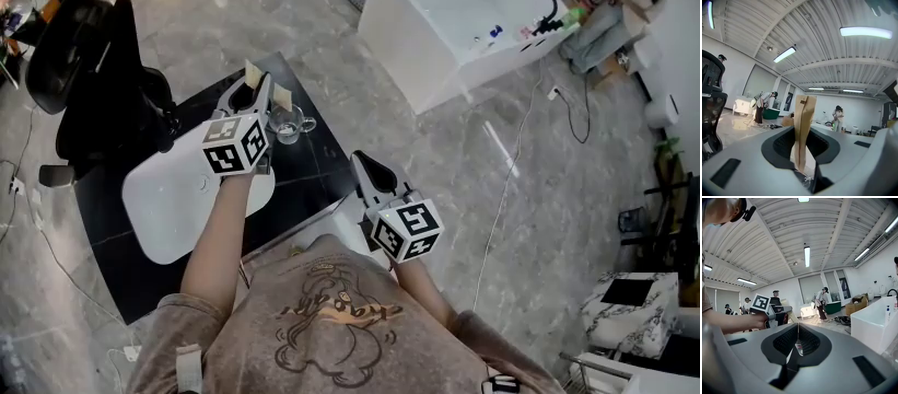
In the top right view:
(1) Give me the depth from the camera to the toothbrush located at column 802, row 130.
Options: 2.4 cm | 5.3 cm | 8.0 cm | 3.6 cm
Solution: 8.0 cm
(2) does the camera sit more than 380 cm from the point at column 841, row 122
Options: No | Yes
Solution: No
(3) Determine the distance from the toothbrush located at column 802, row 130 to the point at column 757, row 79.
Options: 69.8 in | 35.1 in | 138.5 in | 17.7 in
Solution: 138.5 in
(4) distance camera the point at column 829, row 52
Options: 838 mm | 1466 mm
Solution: 1466 mm
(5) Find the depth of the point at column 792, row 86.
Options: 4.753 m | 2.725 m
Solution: 4.753 m
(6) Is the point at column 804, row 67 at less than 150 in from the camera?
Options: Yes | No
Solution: Yes
